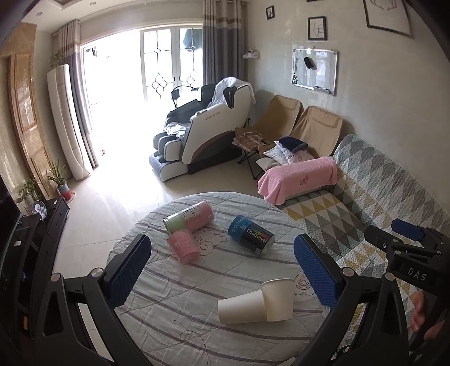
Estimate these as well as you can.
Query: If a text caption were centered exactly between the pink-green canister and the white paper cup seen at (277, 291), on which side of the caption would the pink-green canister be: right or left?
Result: left
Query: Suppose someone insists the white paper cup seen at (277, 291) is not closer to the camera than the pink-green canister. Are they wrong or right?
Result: wrong
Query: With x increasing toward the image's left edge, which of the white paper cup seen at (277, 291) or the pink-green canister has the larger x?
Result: the pink-green canister
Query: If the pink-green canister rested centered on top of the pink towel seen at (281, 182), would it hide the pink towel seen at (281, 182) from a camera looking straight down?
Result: no
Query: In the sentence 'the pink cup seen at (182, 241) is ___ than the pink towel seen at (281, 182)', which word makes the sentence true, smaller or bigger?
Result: smaller
